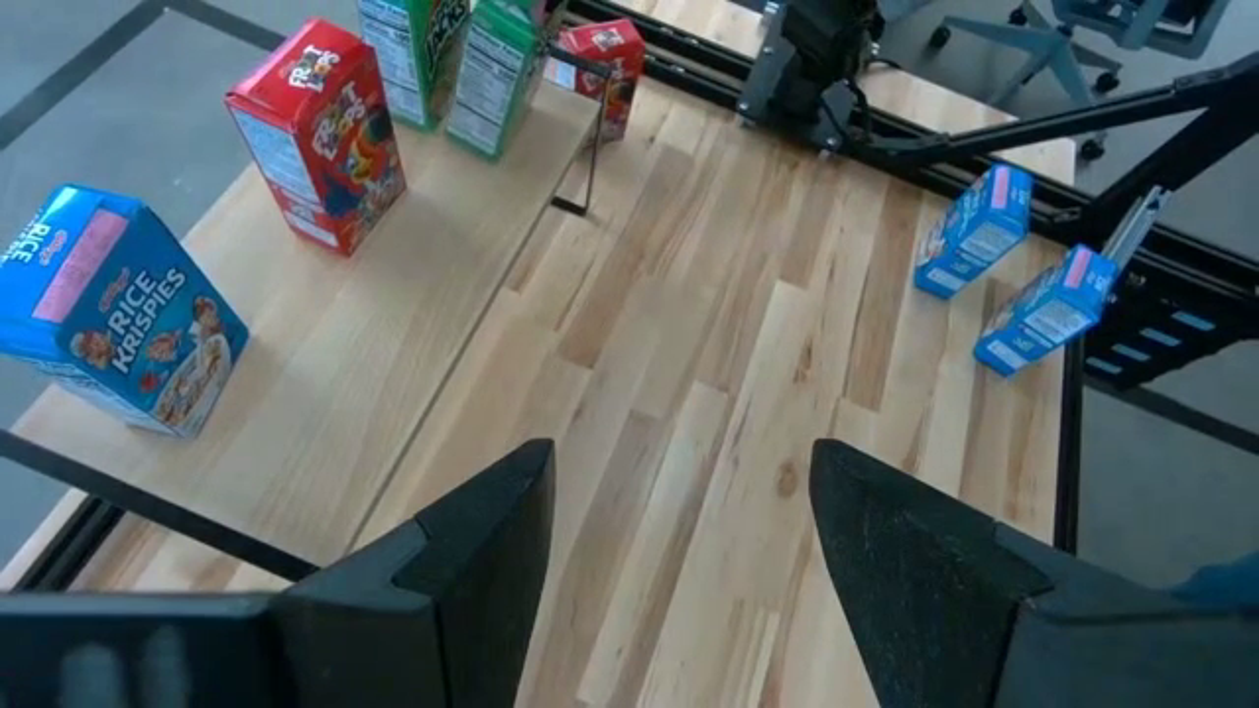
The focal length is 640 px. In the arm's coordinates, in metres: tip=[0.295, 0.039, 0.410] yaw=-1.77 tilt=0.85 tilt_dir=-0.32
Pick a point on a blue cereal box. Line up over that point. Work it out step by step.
Blue cereal box: pixel (120, 321)
Going straight down, the gripper lands at: (571, 646)
Offset right in the image: about -0.222 m
Offset up in the image: about 0.114 m
Image right, in the arm's axes = (cos(yaw), sin(yaw)) = (cos(-1.77), sin(-1.77)) = (-0.198, -0.980)
Image up, in the arm's axes = (-sin(yaw), cos(yaw)) = (0.980, -0.198)
Move = offset right * image right + offset up * image up = -0.222 * (-0.198, -0.980) + 0.114 * (0.980, -0.198) = (0.156, 0.195) m
Target = tip + move = (0.295, 0.039) + (0.156, 0.195) = (0.451, 0.234) m
Length of the move = sqrt(0.156^2 + 0.195^2) = 0.250 m
Lined up before moving (within 0.02 m)? 0.250 >= 0.02, so no
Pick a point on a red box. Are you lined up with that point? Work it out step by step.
Red box: pixel (307, 109)
Going straight down, the gripper lands at: (571, 646)
Offset right in the image: about -0.160 m
Offset up in the image: about 0.230 m
Image right, in the arm's axes = (cos(yaw), sin(yaw)) = (cos(-1.77), sin(-1.77)) = (-0.198, -0.980)
Image up, in the arm's axes = (-sin(yaw), cos(yaw)) = (0.980, -0.198)
Move = offset right * image right + offset up * image up = -0.160 * (-0.198, -0.980) + 0.230 * (0.980, -0.198) = (0.257, 0.111) m
Target = tip + move = (0.295, 0.039) + (0.257, 0.111) = (0.552, 0.150) m
Length of the move = sqrt(0.257^2 + 0.111^2) = 0.280 m
Lined up (within 0.02 m)? 0.280 >= 0.02, so no
